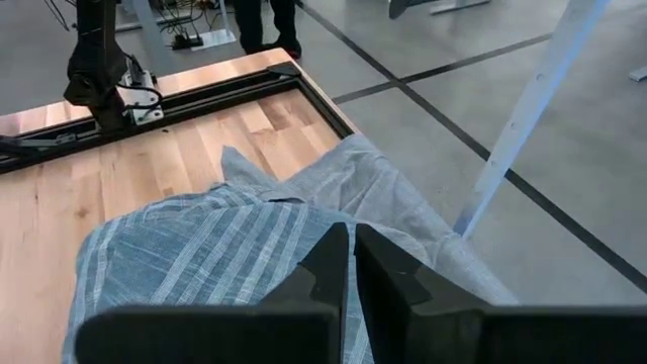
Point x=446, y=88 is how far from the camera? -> About 2.27 metres
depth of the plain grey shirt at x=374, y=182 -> About 0.51 metres
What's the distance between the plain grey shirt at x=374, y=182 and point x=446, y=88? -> About 2.03 metres
